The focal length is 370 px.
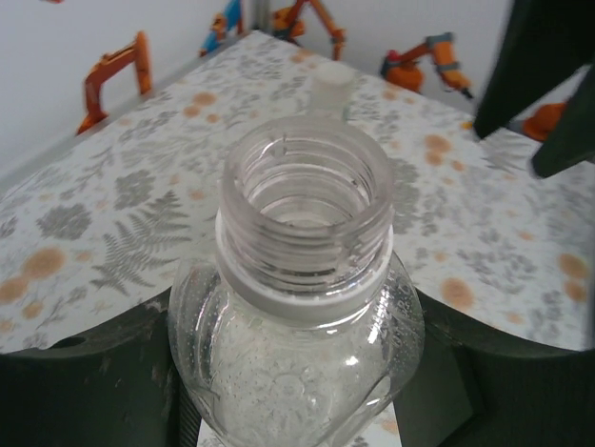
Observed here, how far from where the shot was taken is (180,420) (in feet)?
0.329

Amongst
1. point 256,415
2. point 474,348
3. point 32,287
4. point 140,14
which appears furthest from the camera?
point 140,14

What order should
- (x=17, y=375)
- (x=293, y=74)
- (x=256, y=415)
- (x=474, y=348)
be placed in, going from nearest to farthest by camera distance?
1. (x=17, y=375)
2. (x=474, y=348)
3. (x=256, y=415)
4. (x=293, y=74)

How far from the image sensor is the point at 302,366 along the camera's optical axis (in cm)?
9.1

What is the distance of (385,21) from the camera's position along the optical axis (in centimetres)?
72.8

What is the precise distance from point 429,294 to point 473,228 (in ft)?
0.447

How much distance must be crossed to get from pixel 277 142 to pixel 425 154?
1.830 ft

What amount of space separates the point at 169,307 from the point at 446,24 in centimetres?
75.9

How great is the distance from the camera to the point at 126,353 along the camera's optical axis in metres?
0.070

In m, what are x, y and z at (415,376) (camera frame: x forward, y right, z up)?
(0.097, 0.031, -0.040)

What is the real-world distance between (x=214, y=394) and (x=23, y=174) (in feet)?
1.801

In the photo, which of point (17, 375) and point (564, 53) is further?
point (564, 53)

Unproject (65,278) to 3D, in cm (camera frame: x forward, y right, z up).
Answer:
(40.9, -25.9, -6.2)

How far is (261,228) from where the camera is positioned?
0.080 m

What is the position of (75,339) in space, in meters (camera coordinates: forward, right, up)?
(0.077, -0.047, -0.025)

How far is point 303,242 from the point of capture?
80 mm

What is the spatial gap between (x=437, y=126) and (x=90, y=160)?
0.560 m

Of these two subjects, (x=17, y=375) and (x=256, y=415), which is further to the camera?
(x=256, y=415)

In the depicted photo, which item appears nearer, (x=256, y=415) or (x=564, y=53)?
(x=256, y=415)

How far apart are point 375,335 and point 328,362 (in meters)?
0.015

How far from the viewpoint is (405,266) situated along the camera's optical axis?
18.43 inches

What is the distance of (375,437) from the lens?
34.6cm

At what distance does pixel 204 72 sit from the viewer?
68.2 centimetres
